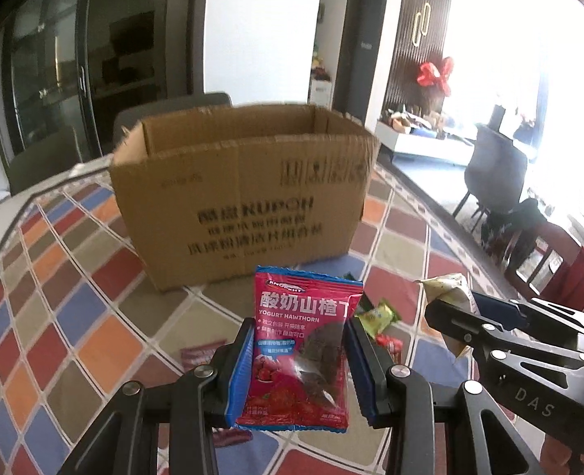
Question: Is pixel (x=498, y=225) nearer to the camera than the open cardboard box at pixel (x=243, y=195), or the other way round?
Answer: the open cardboard box at pixel (x=243, y=195)

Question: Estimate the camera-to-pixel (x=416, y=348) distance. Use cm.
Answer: 21.3cm

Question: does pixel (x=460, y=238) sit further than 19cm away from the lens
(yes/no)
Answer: yes

